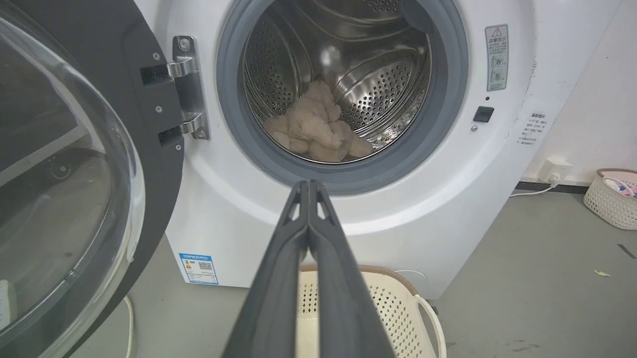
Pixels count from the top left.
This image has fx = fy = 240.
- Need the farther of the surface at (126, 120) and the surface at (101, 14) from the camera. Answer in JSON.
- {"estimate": "surface at (126, 120)"}
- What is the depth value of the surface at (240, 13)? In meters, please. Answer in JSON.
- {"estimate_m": 0.285}
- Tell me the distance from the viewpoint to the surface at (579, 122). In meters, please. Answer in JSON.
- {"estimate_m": 0.877}
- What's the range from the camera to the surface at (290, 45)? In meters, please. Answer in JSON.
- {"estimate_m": 0.632}
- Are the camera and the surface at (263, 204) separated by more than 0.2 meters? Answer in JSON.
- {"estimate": true}
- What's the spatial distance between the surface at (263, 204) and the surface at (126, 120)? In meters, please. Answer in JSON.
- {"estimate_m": 0.248}
